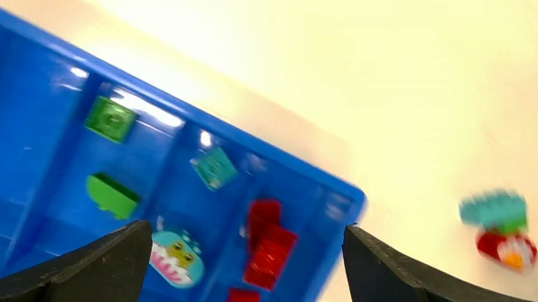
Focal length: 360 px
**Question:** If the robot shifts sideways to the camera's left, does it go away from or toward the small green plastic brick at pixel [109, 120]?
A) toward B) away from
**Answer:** A)

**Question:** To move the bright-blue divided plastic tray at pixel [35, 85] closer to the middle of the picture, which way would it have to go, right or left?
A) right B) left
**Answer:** A)

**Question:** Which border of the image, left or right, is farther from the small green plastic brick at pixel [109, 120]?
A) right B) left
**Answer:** A)

